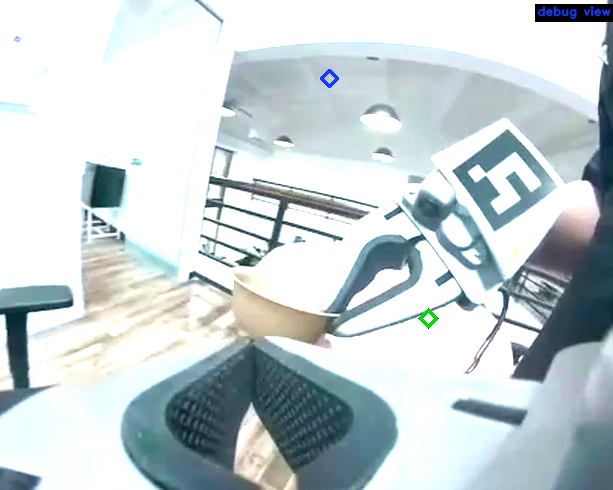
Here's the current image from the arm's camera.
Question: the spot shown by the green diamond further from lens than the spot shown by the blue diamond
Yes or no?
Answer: no

